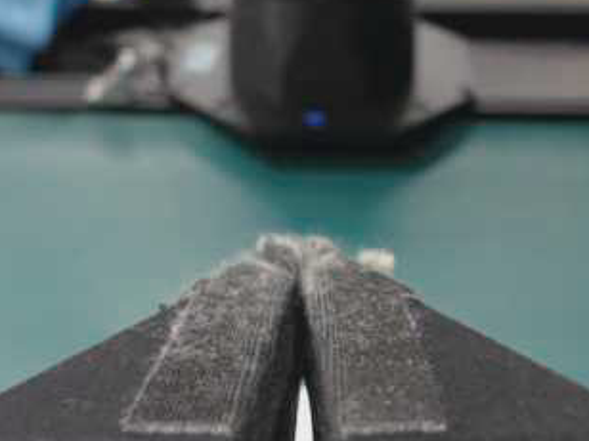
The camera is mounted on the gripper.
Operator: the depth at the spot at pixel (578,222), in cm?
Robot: 73.9
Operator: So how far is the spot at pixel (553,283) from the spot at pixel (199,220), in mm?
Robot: 208
